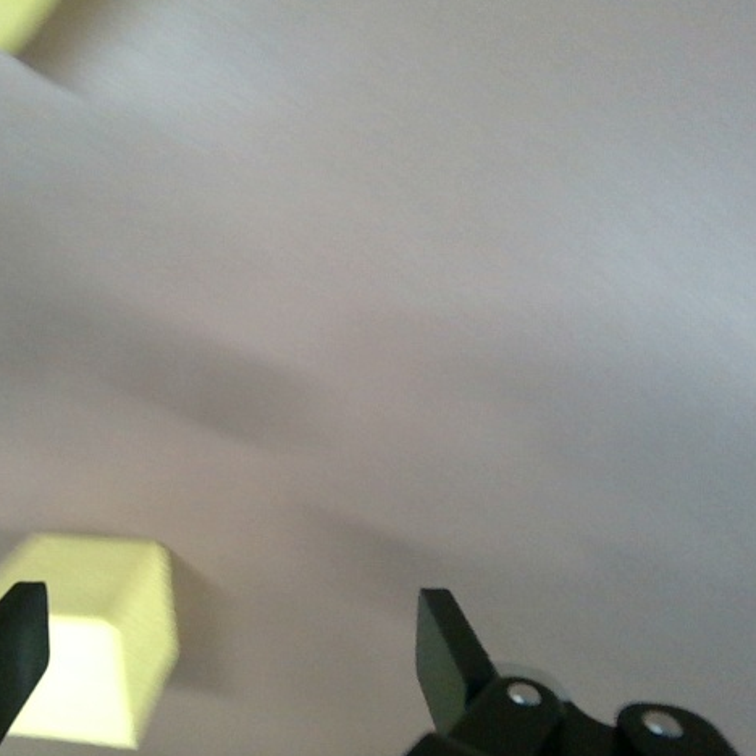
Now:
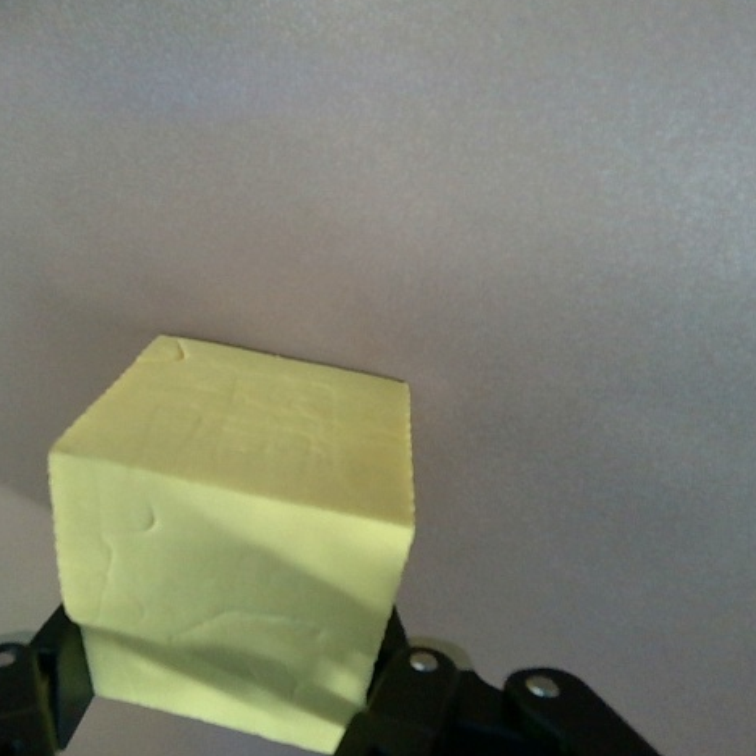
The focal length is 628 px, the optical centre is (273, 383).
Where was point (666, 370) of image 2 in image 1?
[261, 520]
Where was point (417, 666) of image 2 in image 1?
on the gripper
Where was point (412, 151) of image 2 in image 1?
[120, 425]
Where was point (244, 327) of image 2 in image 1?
[58, 510]
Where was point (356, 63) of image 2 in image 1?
[88, 389]
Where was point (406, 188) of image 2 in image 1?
[121, 442]
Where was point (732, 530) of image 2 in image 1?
[319, 599]
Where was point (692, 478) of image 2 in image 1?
[291, 573]
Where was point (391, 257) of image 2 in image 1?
[122, 473]
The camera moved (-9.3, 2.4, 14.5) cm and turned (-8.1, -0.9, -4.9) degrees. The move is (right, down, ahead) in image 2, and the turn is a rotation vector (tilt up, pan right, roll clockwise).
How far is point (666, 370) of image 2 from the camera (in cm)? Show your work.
Match in image 1: (261, 520)
Lens distortion: small
With the camera's turn undone = (261, 520) rotated by (8.1, 0.9, 4.9) degrees = (263, 428)
Disparity in x = 263 - 666 = -403 px
Pixels from centre = 263 - 273 = -10 px
Depth = (focal length · move right - pixels from centre · move ahead) / disparity = (628 · (-9.3) - (-10) · 14.5) / (-403) = (-5840.4 - (-145)) / (-403) = -5695.4 / (-403) = 14.1 cm
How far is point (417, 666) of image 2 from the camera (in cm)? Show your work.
Match in image 1: it moves with the camera, so can't triangulate
Estimated depth ≈ 11.4 cm
